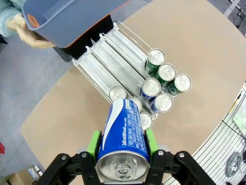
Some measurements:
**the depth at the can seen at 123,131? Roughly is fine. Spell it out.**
Thirteen centimetres.

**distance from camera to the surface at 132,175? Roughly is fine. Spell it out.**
Ten centimetres.

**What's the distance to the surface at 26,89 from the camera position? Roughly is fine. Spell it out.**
One hundred fifty-three centimetres.

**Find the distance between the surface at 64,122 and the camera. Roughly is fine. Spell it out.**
Fifty-two centimetres.

